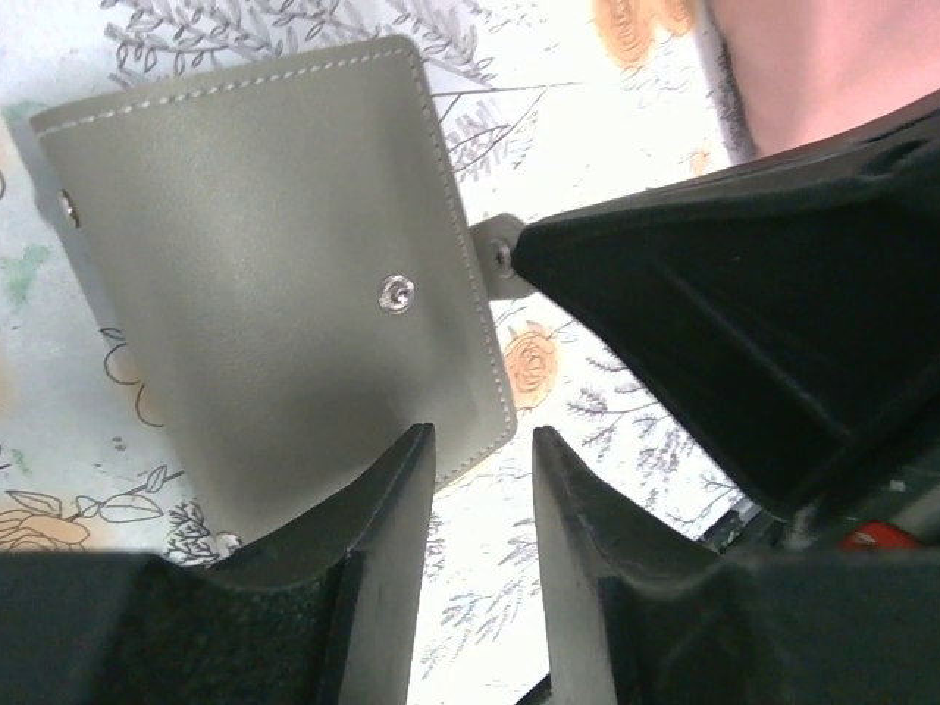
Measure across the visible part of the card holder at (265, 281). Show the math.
Physical size ≈ 7.6 cm
Opposite edges: (132, 345), (463, 209)
Apparent size = √((463 − 132)² + (345 − 209)²) = 358 px
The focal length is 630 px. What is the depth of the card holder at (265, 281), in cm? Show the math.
Depth = focal length × physical size ÷ apparent size = 630 × 7.6 ÷ 358 = 13.4 cm
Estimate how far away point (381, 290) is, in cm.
14.0
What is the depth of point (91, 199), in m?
0.111
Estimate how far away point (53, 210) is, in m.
0.118
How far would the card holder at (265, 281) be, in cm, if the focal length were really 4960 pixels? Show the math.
Depth = focal length × physical size ÷ apparent size = 4960 × 7.6 ÷ 358 = 105.3 cm
